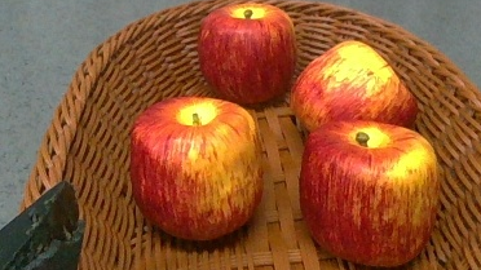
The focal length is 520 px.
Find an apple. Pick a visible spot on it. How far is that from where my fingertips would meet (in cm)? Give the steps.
Where the fingertips would meet: pixel (289, 172), depth ≈ 10.2 cm
Apple: pixel (369, 193), depth ≈ 22.6 cm
Forward = object depth − fingertip depth = 22.6 − 10.2 = 12.4 cm
Right of the fingertips ≈ 4.8 cm
Down from the fingertips ≈ 3.2 cm
Straight-line distance = √(forward² + right² + down²) = √(12.4² + 4.8² + 3.2²) = 13.7 cm
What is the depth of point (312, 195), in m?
0.24
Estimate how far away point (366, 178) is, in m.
0.23
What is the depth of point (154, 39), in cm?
38.2
